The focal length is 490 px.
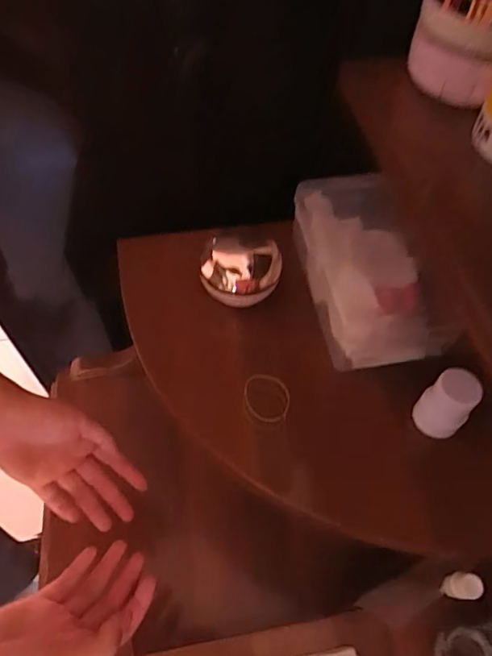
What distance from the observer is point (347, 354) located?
1.318 ft

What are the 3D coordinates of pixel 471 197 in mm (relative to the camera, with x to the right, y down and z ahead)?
(159, -92, 344)

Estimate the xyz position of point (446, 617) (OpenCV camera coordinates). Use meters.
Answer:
(0.180, 0.260, 0.438)

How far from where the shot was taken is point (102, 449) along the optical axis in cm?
46.4

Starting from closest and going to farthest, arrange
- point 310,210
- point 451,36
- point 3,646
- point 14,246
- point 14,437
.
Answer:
point 451,36, point 3,646, point 14,437, point 310,210, point 14,246

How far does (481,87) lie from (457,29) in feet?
0.111

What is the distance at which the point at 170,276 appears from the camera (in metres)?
0.487

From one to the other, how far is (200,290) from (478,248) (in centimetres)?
25.5

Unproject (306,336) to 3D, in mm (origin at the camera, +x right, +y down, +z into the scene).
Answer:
(61, 8, 487)

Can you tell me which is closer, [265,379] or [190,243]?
[265,379]

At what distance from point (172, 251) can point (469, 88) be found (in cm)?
29.3

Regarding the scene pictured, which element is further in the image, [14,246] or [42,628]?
[14,246]

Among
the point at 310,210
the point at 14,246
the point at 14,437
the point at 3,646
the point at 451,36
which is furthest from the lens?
the point at 14,246

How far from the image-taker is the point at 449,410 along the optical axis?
0.365 m

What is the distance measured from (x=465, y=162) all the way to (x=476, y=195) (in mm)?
28

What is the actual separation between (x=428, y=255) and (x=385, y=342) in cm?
7.9

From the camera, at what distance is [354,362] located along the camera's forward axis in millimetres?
409

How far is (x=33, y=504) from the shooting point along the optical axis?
4.220ft

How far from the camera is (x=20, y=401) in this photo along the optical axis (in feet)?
1.384

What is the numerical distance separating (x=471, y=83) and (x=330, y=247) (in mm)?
182

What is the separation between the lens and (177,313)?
0.495m

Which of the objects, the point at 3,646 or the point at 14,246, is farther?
the point at 14,246

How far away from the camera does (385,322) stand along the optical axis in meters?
0.398
